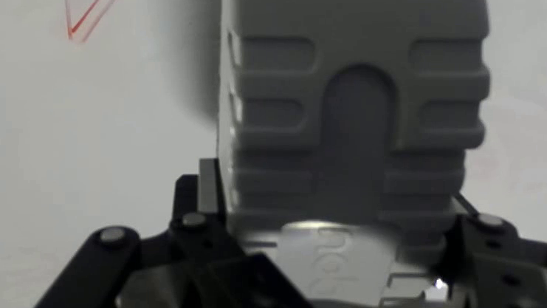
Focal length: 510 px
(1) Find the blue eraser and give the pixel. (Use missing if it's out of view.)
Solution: missing
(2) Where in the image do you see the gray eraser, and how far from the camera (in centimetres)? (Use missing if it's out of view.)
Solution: [359, 9], 11 cm
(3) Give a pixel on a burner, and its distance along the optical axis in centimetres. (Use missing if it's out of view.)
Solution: missing
